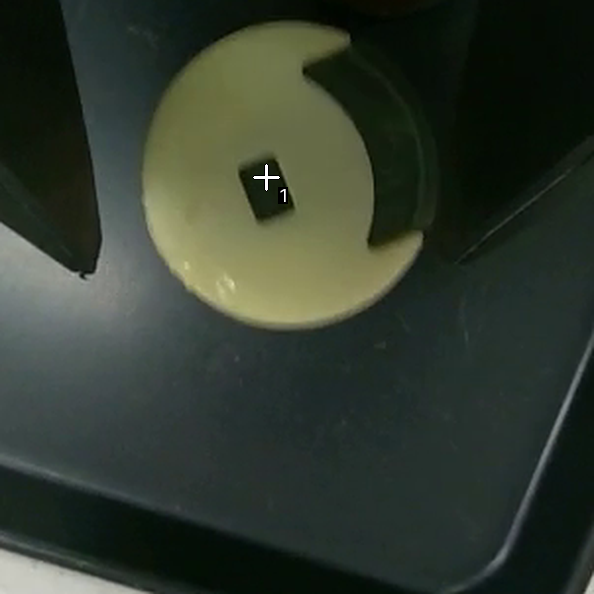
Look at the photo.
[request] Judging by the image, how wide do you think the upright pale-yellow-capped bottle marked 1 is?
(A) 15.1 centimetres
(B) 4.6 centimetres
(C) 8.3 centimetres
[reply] (B)
